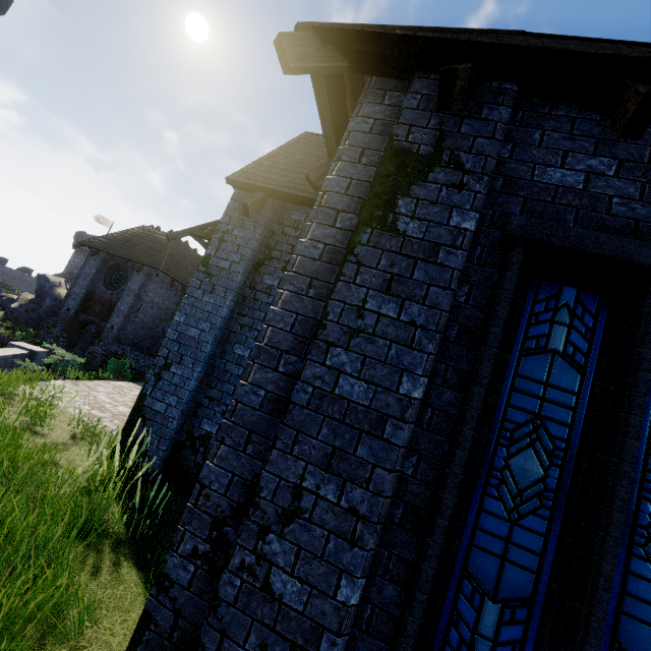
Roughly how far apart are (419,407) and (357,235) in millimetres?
1560

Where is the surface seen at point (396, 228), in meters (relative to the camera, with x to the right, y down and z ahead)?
(0.62, -0.86, 2.88)

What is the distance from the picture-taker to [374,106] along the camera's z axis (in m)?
3.47

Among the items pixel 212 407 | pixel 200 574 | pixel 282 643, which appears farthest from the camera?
pixel 212 407

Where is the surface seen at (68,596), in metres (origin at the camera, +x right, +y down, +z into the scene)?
(-2.36, 2.49, 2.99)

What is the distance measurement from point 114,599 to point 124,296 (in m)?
21.5

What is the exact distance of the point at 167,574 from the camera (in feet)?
8.82

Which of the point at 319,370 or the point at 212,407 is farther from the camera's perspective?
the point at 212,407

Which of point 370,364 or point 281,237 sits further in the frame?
point 281,237

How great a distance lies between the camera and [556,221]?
2.87 m

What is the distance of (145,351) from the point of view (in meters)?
20.2

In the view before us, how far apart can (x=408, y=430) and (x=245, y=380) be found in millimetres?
1485

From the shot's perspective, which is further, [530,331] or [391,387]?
[530,331]

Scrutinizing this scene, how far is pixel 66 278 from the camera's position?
175ft

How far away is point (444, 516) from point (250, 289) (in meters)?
5.26

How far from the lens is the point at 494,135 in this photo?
2.93 m

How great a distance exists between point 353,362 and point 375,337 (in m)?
0.28

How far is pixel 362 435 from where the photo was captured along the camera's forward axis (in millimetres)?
2502

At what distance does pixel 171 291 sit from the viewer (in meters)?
23.2

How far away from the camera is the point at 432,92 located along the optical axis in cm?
316

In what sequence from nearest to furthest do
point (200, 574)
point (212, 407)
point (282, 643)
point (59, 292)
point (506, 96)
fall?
1. point (282, 643)
2. point (200, 574)
3. point (506, 96)
4. point (212, 407)
5. point (59, 292)

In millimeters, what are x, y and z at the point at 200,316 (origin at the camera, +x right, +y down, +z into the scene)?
(-2436, -169, 6363)

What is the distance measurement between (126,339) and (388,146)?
22225mm
